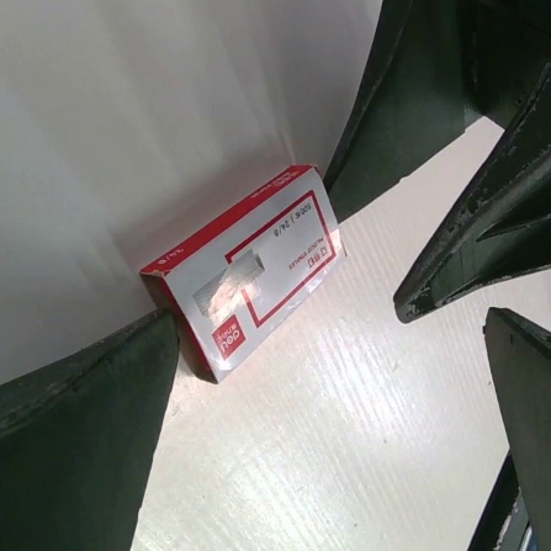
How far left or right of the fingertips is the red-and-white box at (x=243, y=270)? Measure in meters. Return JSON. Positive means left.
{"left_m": 0.026}
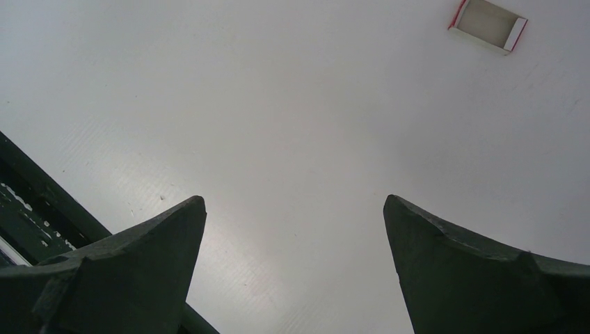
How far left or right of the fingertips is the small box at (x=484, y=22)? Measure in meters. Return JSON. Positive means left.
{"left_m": -0.201}
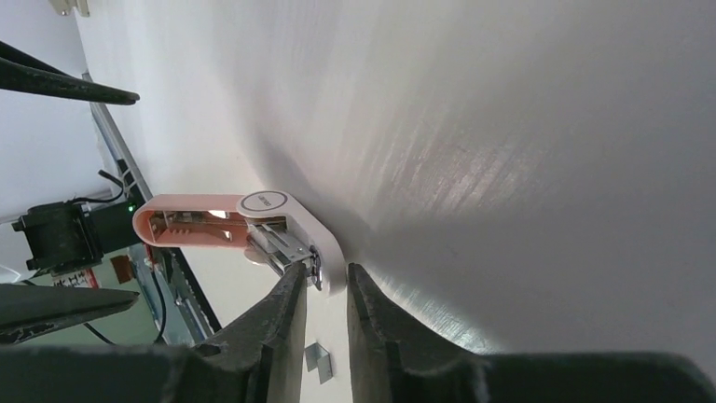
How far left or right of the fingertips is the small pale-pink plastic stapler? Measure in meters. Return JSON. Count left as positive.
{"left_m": 0.028}
